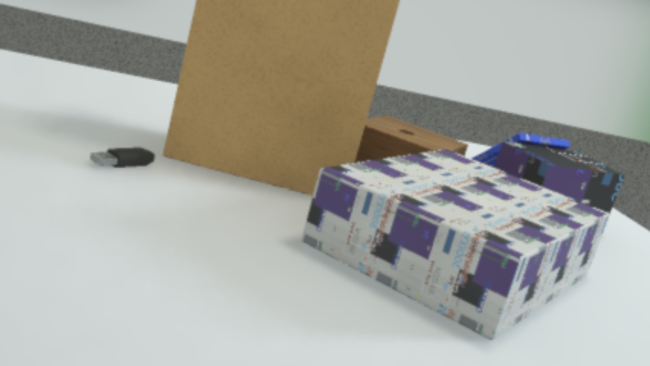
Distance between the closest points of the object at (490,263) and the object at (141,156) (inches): 4.7
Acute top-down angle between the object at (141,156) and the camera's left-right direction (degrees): 50
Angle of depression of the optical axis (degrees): 16
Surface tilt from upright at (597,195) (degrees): 0
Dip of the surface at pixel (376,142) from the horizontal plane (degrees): 90
